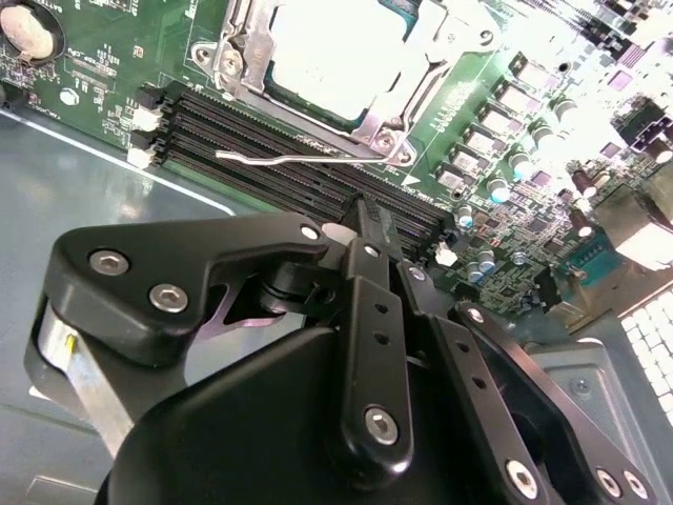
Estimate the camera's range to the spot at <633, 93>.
0.159 m.

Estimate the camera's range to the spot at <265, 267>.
0.106 m.

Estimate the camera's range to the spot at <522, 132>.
0.174 m.

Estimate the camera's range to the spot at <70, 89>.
0.186 m.

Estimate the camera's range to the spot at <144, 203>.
0.193 m.

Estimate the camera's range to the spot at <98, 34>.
0.168 m.

